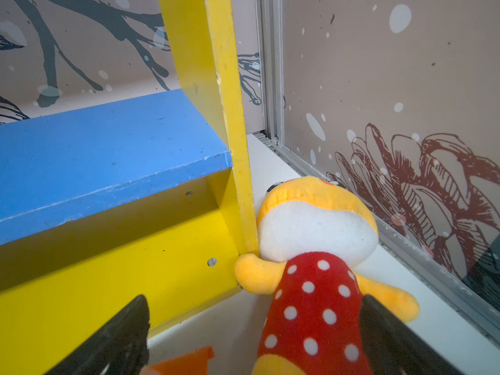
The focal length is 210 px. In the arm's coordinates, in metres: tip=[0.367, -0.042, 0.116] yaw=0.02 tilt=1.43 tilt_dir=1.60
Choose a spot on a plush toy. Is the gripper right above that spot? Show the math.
Plush toy: at (317, 227)
Going straight down, the gripper lands at: (258, 353)
Offset right in the picture ~ 0.050 m
Offset up in the picture ~ 0.070 m
Picture right, in the arm's axes = (cos(yaw), sin(yaw)) = (cos(0.02), sin(0.02)) = (1.000, 0.020)
Picture up, in the arm's axes = (-sin(yaw), cos(yaw)) = (-0.020, 1.000)
Move = offset right * picture right + offset up * picture up = 0.050 * (1.000, 0.020) + 0.070 * (-0.020, 1.000) = (0.049, 0.071) m
Target = tip + move = (0.367, -0.042) + (0.049, 0.071) = (0.416, 0.029) m
Length of the move = sqrt(0.049**2 + 0.071**2) = 0.086 m
Lined up (within 0.02 m)? 0.086 >= 0.02, so no
